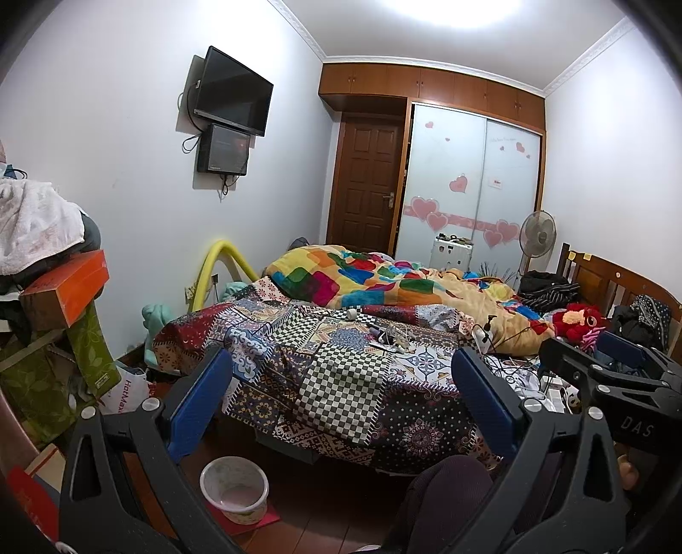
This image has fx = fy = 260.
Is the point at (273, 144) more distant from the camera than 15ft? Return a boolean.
False

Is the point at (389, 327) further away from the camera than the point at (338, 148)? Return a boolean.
False

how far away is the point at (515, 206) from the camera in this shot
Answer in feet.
7.3

